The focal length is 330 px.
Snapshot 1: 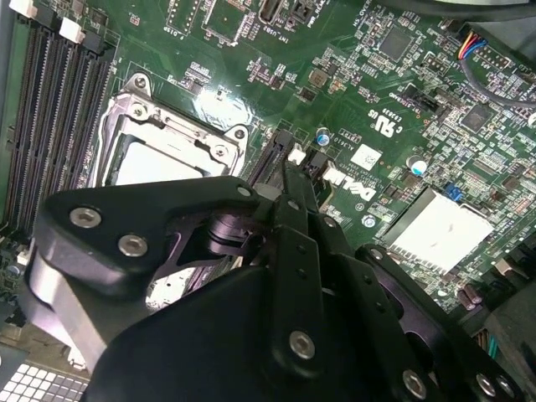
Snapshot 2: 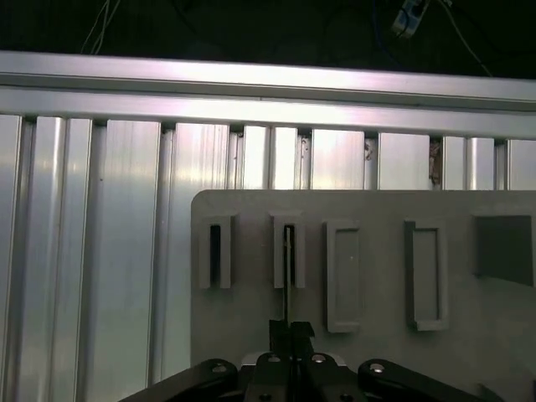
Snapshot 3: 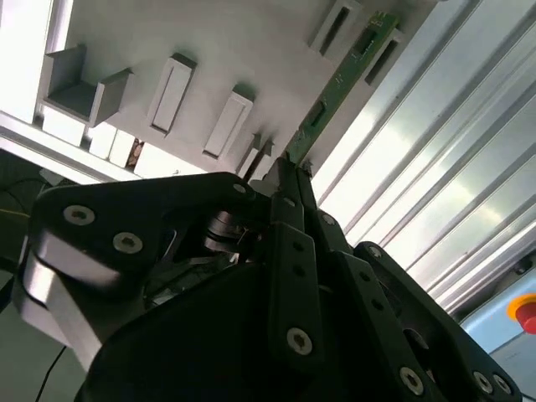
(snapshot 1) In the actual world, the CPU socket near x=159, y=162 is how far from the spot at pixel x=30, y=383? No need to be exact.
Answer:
Approx. 7 inches
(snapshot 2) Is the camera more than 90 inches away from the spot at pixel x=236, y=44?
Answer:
No
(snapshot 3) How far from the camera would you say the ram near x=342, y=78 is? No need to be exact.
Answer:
Approx. 6 inches
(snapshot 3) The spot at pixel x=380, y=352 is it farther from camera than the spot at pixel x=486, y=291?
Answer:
No
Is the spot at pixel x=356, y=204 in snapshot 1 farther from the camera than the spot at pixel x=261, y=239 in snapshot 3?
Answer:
Yes
